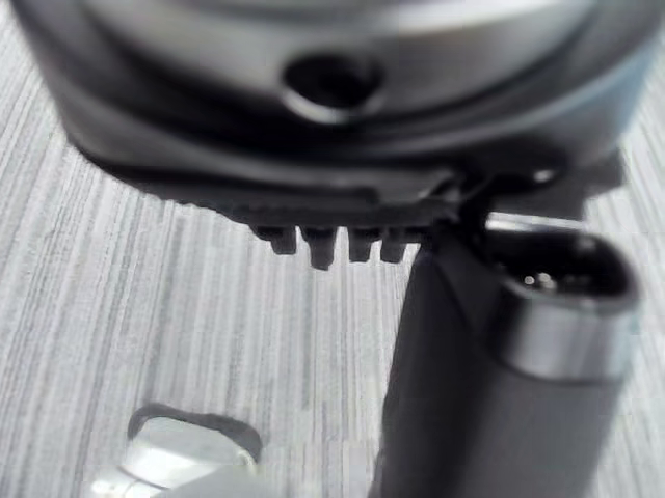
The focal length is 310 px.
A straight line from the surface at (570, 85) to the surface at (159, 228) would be 0.57 meters long.
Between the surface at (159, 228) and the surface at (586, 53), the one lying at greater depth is the surface at (159, 228).
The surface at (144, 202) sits 0.51 meters from the camera.
